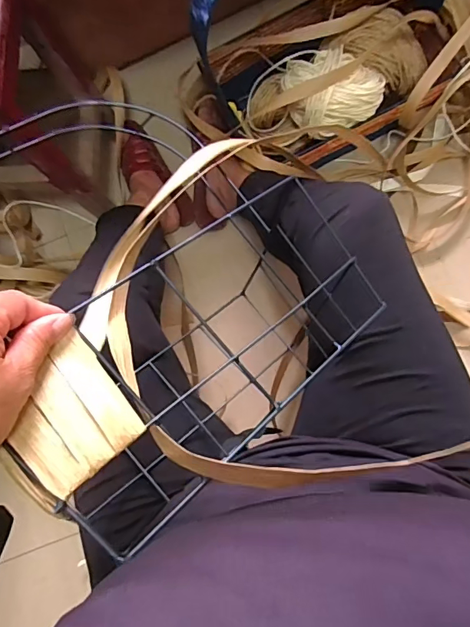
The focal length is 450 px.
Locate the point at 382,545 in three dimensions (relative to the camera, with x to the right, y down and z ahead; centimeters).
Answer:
(7.1, 11.2, 21.6)

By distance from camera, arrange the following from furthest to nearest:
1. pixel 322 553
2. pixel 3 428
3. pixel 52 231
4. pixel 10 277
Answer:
1. pixel 52 231
2. pixel 10 277
3. pixel 3 428
4. pixel 322 553

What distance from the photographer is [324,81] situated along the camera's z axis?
72.4 cm

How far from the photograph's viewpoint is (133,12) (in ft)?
2.912

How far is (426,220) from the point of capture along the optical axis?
884 millimetres

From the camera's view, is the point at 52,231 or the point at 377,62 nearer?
the point at 377,62

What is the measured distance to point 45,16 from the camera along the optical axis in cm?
82.4

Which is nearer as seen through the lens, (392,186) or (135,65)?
(392,186)

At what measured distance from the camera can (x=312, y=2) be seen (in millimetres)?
862

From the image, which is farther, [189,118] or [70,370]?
[189,118]

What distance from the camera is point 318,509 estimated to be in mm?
257

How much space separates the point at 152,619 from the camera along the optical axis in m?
0.213

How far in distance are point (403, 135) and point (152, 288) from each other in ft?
1.896

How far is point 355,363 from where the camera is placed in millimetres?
469

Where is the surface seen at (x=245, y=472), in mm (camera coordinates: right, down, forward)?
(7, 106, 299)

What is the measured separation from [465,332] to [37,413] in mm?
789

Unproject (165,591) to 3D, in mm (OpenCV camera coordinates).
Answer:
(-34, 138, 222)

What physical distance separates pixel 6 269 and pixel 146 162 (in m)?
0.339

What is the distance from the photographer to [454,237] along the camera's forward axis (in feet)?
2.885

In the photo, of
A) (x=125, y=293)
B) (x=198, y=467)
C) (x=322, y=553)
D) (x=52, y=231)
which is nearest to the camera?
(x=322, y=553)

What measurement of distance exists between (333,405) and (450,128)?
692 mm

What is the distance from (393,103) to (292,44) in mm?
237
